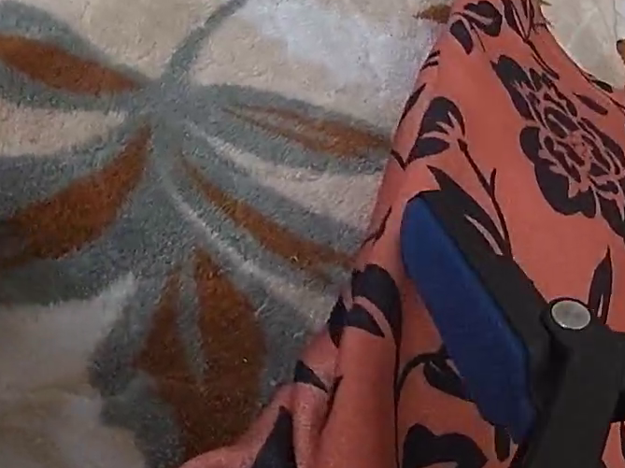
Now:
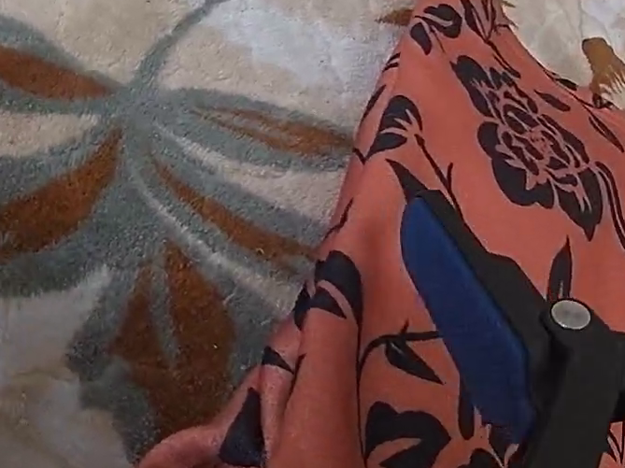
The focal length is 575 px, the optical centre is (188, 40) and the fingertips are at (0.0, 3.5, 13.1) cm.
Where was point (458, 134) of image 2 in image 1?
[500, 138]
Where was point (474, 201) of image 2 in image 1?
[517, 209]
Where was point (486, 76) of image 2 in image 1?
[526, 77]
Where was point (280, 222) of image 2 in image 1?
[316, 228]
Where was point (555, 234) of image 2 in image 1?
[596, 244]
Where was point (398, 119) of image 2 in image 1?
[440, 122]
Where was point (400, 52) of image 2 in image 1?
[439, 50]
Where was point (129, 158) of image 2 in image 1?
[158, 158]
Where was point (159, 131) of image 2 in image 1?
[190, 129]
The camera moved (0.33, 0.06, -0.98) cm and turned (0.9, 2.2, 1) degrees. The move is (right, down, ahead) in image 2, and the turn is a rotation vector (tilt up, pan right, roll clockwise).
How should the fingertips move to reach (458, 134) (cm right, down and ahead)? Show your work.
Match in image 1: (500, 138)
Lens distortion: too large to triangulate
Depth by eye ≈ 15.9 cm
Right of the camera ≈ 8.2 cm
Down from the camera ≈ 2.8 cm
From the fingertips = (right, down, depth) − fingertips = (8.2, 2.8, 15.9) − (0.0, 3.5, 13.1) = (8.2, -0.7, 2.8) cm
Between the fingers? no
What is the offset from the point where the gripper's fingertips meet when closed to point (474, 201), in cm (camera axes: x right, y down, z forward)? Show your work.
Match in image 1: (517, 209)
Lens distortion: too large to triangulate
Depth by eye ≈ 14.4 cm
Right of the camera ≈ 8.1 cm
Down from the camera ≈ 4.5 cm
From the fingertips = (right, down, depth) − fingertips = (8.1, 4.5, 14.4) − (0.0, 3.5, 13.1) = (8.1, 1.0, 1.3) cm
Between the fingers? no
